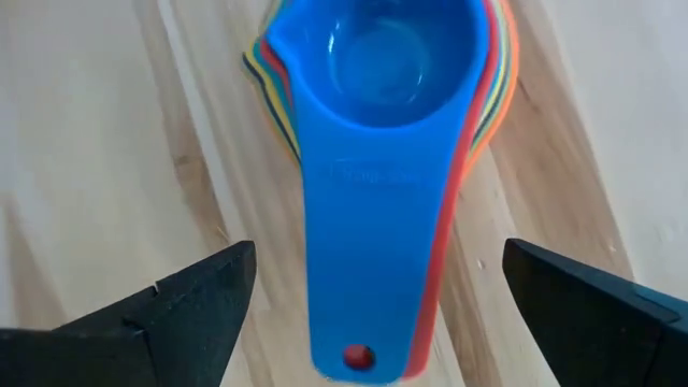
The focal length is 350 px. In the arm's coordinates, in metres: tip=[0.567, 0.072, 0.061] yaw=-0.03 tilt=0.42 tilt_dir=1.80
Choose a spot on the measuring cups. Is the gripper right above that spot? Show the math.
Measuring cups: pixel (381, 161)
Going straight down, the gripper lands at: (383, 253)
Error right in the picture ~ 0.000 m
Error up in the picture ~ 0.026 m
Picture right, in the arm's axes = (cos(yaw), sin(yaw)) = (cos(-0.03), sin(-0.03)) = (1.000, -0.030)
Picture up, in the arm's axes = (-sin(yaw), cos(yaw)) = (0.030, 1.000)
Move = error right * picture right + error up * picture up = 0.000 * (1.000, -0.030) + 0.026 * (0.030, 1.000) = (0.001, 0.026) m
New position = tip + move = (0.567, 0.072) + (0.001, 0.026) = (0.568, 0.098) m
Distance to move = sqrt(0.001**2 + 0.026**2) = 0.026 m
Lined up (within 0.02 m)? 0.026 >= 0.02, so no
